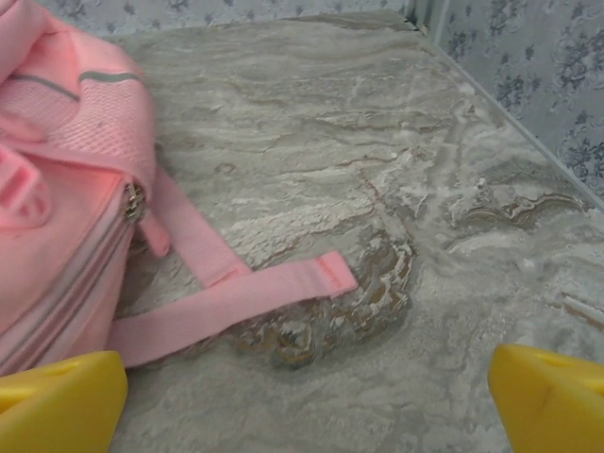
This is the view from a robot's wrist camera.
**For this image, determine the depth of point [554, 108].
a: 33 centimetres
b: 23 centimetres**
a: 33 centimetres

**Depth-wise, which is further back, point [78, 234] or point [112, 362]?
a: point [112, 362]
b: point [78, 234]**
b: point [78, 234]

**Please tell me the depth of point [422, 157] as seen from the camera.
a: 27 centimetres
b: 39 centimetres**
a: 27 centimetres

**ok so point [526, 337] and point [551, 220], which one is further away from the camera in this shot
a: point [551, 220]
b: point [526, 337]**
a: point [551, 220]

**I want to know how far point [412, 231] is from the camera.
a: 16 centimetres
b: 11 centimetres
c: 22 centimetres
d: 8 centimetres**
c: 22 centimetres

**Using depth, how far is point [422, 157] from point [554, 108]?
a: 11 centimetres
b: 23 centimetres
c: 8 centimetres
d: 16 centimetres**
d: 16 centimetres

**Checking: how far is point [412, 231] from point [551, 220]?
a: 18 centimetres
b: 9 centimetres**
b: 9 centimetres

